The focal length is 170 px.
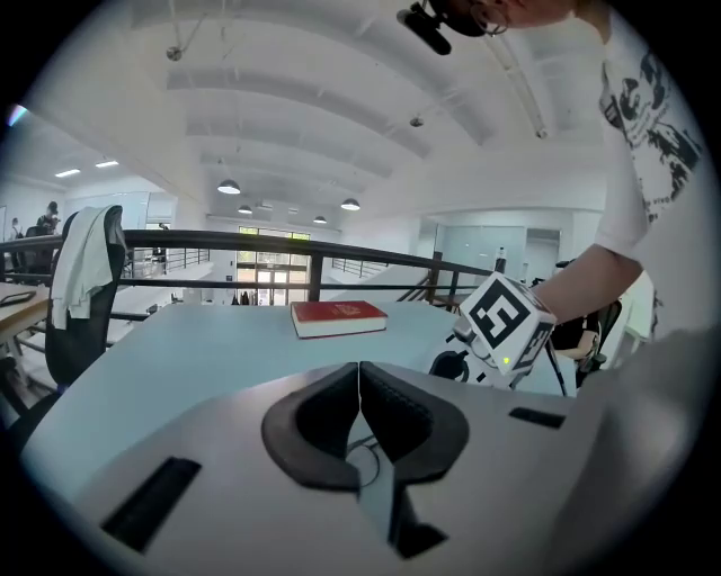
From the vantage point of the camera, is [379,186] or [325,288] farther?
[379,186]

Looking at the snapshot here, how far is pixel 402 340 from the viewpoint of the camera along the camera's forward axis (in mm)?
465

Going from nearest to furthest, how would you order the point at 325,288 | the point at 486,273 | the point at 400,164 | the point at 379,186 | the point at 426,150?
1. the point at 325,288
2. the point at 486,273
3. the point at 426,150
4. the point at 400,164
5. the point at 379,186

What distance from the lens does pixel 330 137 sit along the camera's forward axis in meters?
3.239

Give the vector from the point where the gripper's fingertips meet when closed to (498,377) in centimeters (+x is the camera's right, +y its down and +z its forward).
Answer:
(13.7, 4.4, 2.2)

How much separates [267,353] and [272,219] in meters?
6.596

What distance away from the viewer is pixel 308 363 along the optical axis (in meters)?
0.313

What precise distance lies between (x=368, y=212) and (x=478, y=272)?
4.670 m

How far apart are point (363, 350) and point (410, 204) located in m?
4.763

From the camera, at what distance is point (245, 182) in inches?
172.41

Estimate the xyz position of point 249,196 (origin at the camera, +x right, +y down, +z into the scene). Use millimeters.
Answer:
(-3760, -3017, 4893)

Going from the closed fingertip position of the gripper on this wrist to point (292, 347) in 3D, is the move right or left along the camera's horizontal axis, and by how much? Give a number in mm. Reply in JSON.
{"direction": "left", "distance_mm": 160}

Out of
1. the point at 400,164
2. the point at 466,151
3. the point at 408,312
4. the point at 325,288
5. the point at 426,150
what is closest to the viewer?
the point at 408,312

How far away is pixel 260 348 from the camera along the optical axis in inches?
13.08

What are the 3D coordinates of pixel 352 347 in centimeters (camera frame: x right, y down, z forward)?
(-1.6, 15.8, 40.2)

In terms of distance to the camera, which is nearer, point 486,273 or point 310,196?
point 486,273

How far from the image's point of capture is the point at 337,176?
472.2 cm

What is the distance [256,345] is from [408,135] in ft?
14.929

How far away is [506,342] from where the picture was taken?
0.386 feet

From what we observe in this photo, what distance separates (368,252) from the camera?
98.4cm

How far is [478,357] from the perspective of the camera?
0.160 metres

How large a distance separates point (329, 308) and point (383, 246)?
497.1 cm

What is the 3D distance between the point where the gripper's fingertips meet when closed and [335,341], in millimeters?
329

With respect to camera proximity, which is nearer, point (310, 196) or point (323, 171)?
point (323, 171)

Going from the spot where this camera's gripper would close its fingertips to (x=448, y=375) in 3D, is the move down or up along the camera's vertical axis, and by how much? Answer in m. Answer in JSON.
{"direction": "down", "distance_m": 0.080}

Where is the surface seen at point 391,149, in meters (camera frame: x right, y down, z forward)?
(0.820, -3.330, 3.505)

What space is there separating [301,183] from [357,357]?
6053 millimetres
